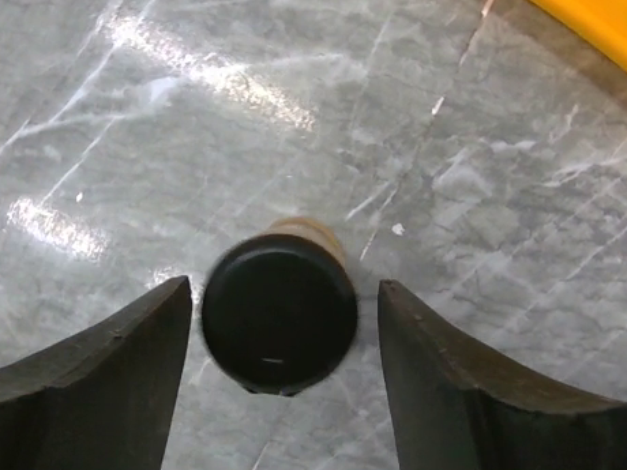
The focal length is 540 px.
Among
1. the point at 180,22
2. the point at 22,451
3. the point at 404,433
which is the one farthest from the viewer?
the point at 180,22

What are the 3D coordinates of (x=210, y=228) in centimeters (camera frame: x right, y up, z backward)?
(-4.6, 0.3, -23.8)

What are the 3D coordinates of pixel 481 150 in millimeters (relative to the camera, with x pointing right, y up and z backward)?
(73, 37, -233)

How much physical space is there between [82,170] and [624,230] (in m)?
0.241

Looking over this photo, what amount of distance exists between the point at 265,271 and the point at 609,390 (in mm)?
191

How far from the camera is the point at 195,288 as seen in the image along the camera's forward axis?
0.240 metres

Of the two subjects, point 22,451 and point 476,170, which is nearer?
point 22,451

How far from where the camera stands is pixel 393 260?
238 mm

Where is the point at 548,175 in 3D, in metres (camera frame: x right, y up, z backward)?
(0.102, 0.026, -0.234)

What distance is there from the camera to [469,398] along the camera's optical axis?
0.071 metres

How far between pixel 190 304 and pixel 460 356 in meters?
0.082

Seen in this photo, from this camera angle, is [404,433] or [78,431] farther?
[404,433]

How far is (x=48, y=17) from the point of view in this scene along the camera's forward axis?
0.759 ft

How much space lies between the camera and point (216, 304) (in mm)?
132

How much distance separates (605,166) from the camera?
233 millimetres

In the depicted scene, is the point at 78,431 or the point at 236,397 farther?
the point at 236,397

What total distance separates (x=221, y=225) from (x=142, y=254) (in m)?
0.038

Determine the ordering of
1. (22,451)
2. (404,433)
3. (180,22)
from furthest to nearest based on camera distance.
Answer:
(180,22), (404,433), (22,451)

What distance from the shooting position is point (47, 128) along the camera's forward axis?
9.27 inches

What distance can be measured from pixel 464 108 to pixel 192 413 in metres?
0.182

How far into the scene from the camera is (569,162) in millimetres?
233

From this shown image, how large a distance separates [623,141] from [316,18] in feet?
0.468

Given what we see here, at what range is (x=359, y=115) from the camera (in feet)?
0.764
